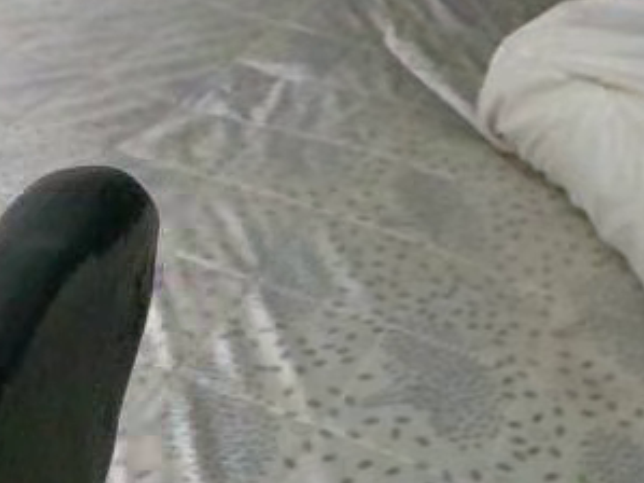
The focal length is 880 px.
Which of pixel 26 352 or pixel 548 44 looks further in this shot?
pixel 548 44

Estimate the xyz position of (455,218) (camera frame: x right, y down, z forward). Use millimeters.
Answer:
(110, -19, 713)

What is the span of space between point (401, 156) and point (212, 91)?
0.20m

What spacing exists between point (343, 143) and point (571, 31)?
223 mm

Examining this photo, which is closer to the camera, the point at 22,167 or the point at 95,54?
the point at 22,167

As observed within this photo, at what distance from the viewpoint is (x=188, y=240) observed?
67.5cm

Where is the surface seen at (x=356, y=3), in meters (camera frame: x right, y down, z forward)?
(0.040, -0.277, 0.995)

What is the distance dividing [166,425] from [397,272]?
0.680 ft

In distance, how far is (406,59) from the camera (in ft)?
2.97

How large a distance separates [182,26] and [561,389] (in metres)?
0.57

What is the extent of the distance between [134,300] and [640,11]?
0.70 metres

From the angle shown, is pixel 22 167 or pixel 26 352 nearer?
pixel 26 352

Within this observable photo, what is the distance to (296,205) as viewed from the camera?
71.4 centimetres

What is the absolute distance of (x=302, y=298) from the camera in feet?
2.07

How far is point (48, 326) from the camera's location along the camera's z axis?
0.248 feet

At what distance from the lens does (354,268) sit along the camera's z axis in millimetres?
659

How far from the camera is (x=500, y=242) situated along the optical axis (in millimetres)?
696

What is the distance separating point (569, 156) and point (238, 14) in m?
0.45

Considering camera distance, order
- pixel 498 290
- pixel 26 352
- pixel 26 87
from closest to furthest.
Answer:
1. pixel 26 352
2. pixel 498 290
3. pixel 26 87

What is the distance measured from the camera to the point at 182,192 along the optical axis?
0.72m

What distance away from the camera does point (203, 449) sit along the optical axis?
534 millimetres

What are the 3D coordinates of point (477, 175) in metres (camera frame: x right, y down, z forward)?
(0.137, -0.058, 0.761)

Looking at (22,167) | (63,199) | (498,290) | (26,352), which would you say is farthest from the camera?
(22,167)
